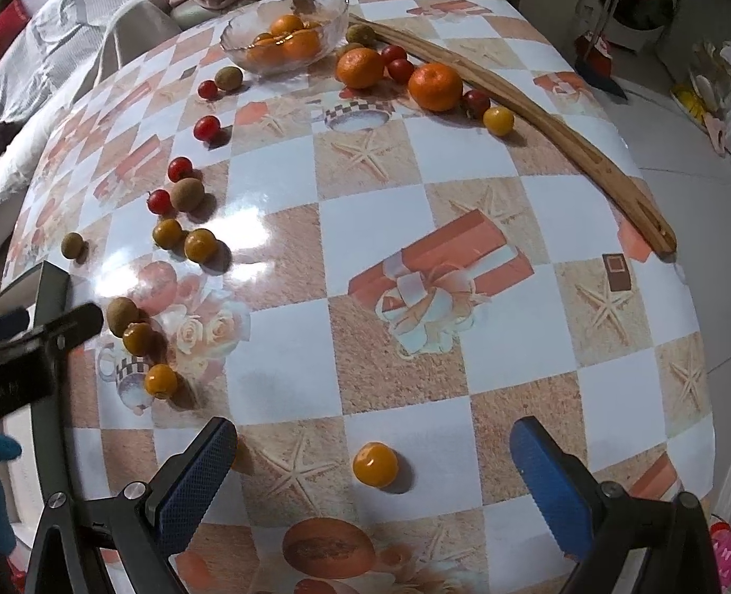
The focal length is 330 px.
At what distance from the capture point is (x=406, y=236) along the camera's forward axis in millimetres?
186

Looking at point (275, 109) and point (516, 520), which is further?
point (275, 109)

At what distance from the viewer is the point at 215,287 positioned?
0.191m

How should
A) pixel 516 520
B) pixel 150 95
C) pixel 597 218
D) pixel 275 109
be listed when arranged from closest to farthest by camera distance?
pixel 516 520, pixel 597 218, pixel 275 109, pixel 150 95

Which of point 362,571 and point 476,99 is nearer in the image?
point 362,571

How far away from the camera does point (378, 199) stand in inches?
7.67

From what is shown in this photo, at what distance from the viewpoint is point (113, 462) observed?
0.166 meters

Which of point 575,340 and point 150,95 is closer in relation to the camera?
point 575,340

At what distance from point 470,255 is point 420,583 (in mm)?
191

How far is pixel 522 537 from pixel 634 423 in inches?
3.80

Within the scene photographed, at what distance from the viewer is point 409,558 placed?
0.133 meters

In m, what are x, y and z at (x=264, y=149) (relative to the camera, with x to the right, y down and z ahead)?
(-0.076, -0.112, 0.220)

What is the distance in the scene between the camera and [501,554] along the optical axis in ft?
0.416

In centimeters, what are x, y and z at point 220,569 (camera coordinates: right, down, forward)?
(-9.6, 17.1, 13.8)

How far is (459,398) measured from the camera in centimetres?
15.7

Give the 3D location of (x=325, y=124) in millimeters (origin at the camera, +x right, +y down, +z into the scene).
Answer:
(-30, -130, 220)

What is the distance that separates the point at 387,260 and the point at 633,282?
16.4 centimetres

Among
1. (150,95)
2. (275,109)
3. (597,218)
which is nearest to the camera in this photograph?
(597,218)

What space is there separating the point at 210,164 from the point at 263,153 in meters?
0.048

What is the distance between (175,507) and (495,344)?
0.160 metres

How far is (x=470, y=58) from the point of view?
23.2 cm

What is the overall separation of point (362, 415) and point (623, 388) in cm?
15.7

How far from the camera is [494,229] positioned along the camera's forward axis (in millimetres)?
181
